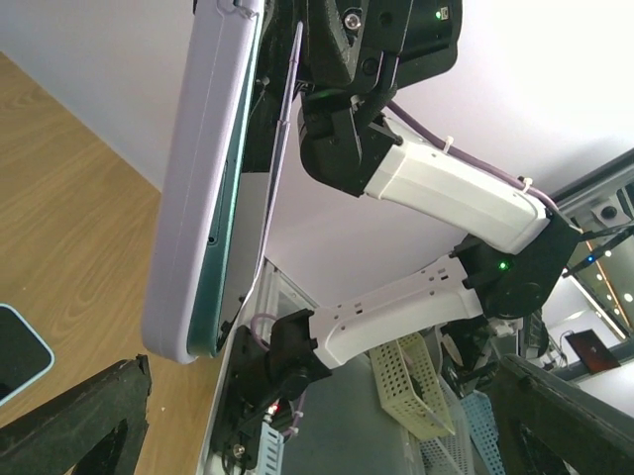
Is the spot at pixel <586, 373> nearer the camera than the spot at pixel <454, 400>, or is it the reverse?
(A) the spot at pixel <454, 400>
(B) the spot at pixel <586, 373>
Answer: (A)
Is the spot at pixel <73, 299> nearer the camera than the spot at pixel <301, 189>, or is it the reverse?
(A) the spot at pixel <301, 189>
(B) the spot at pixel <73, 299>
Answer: (B)
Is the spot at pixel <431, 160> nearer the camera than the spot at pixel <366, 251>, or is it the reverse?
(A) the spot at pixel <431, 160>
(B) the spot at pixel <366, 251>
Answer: (A)
